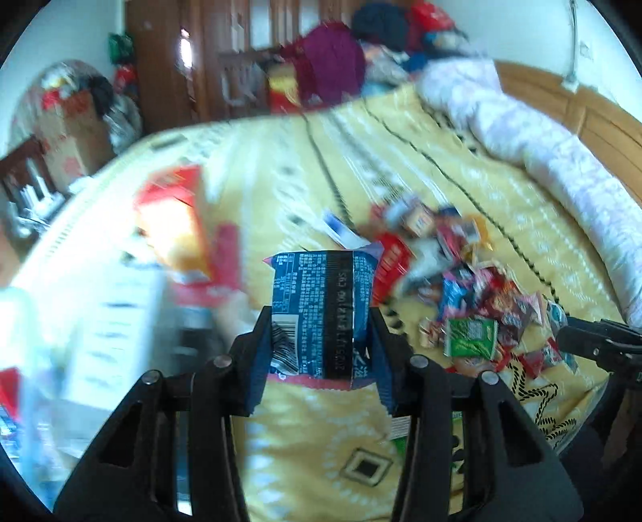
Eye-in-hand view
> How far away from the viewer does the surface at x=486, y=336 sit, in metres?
0.242
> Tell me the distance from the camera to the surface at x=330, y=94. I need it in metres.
1.300
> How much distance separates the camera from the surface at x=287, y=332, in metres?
0.099
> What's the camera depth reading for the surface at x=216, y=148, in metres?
0.724
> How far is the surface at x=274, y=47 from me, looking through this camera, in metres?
1.298
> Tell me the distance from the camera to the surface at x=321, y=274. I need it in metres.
0.106
